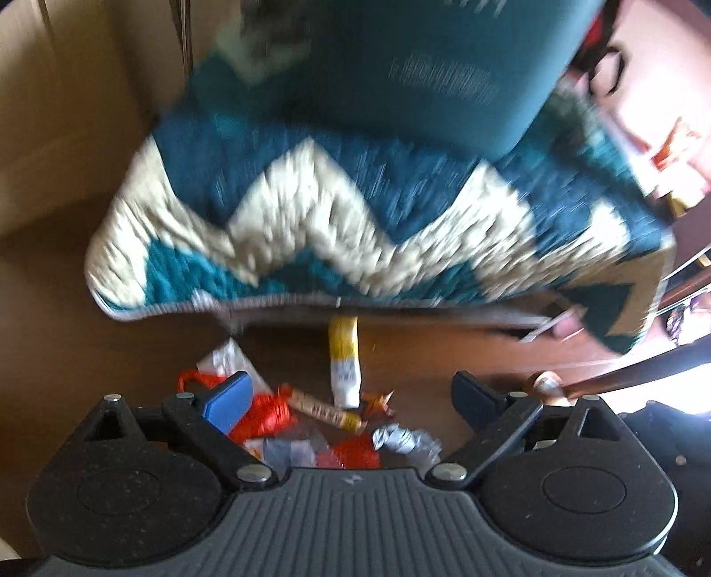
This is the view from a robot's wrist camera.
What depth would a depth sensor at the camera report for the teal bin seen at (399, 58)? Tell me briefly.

Roughly 17.7 centimetres.

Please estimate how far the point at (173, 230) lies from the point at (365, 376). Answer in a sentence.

I'd say 41.1 centimetres.

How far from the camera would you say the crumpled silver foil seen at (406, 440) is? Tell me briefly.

Roughly 47.5 centimetres.

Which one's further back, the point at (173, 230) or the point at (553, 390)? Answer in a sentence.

The point at (553, 390) is the farther one.

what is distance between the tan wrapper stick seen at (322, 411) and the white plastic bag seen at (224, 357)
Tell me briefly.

~18.9 centimetres

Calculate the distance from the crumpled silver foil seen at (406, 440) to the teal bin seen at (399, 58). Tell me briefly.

Straight line: 48.6 centimetres.

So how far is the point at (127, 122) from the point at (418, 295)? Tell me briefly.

About 69.3 centimetres.

